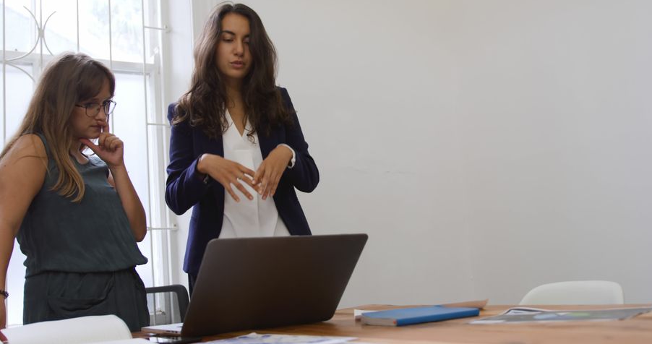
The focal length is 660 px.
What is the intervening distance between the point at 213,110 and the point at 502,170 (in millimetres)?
2017

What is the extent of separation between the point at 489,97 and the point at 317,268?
260 centimetres

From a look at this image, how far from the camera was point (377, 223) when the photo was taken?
3.37 meters

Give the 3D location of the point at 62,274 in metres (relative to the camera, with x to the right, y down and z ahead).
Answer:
(-0.63, 0.25, 1.59)

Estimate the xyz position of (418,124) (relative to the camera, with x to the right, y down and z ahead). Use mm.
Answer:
(503, -259, 3607)

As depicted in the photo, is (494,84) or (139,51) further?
(494,84)

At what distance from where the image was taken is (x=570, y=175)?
3190 mm

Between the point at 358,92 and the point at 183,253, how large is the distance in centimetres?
122

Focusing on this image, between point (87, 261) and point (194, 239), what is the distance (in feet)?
1.05

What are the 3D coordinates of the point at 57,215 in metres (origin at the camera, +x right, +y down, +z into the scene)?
(-0.66, 0.11, 1.64)

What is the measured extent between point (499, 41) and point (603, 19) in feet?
1.98

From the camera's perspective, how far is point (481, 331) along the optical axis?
94 centimetres

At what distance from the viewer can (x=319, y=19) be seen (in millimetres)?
3314

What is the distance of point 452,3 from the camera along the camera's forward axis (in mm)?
3811

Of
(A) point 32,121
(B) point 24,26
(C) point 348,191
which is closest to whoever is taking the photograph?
(A) point 32,121

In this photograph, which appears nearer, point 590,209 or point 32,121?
point 32,121

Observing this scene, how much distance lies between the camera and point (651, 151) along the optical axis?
9.40 ft

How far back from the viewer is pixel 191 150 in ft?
6.42

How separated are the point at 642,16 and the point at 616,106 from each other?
409 millimetres

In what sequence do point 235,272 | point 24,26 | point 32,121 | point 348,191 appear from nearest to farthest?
point 235,272
point 32,121
point 24,26
point 348,191

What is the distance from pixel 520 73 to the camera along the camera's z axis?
136 inches

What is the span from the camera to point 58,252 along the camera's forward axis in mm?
1614
